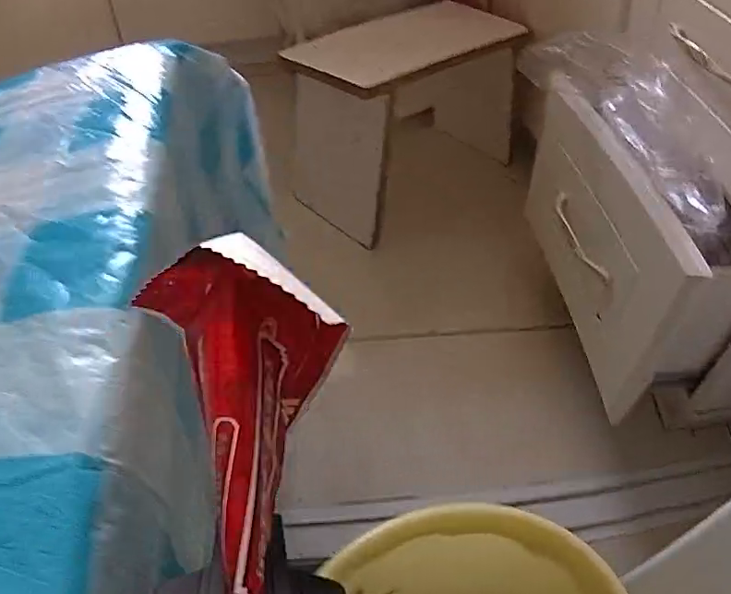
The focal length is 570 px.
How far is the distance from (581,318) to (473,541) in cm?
36.1

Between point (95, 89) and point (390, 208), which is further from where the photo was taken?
point (390, 208)

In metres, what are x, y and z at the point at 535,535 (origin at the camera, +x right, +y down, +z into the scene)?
(0.106, 0.135, 0.306)

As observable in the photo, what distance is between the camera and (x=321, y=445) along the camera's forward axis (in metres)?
0.615

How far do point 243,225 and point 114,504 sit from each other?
38.4cm

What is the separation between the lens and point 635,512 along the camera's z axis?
1.870 feet

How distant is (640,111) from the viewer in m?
0.483

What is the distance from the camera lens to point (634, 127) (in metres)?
0.479

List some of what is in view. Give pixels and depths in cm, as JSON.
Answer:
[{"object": "pale yellow bin", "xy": [529, 577], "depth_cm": 32.8}, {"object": "red snack wrapper", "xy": [252, 405], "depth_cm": 10.1}]

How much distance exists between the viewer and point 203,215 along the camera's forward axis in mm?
348

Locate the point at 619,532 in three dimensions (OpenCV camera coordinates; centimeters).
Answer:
(29.8, 24.5, 55.6)

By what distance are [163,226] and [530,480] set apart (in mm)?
509

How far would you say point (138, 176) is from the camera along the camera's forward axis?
233 mm

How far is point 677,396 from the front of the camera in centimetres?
59.2

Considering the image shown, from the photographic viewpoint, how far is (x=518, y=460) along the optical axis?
61.0 centimetres

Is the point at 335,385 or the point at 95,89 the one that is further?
the point at 335,385

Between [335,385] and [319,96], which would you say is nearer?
[335,385]

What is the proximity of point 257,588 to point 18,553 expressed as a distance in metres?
0.081
